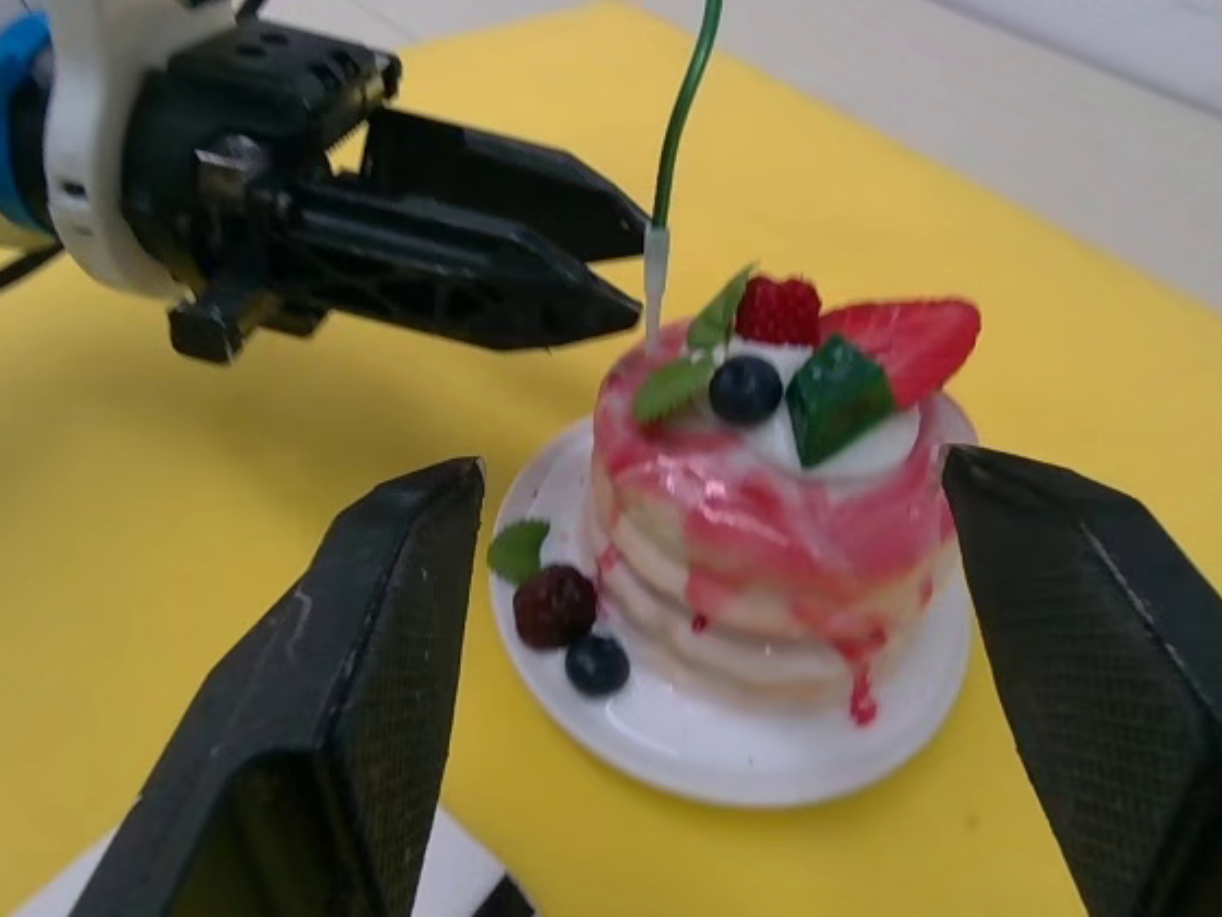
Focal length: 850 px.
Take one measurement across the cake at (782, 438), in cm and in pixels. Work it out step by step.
True span ≈ 9.2 cm
Opposite edges: (747, 704), (804, 282)
Span in the image = √((804 − 747)² + (704 − 282)²) = 426 px
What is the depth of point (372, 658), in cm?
6.4
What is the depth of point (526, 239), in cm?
16.7
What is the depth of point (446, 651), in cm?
8.8
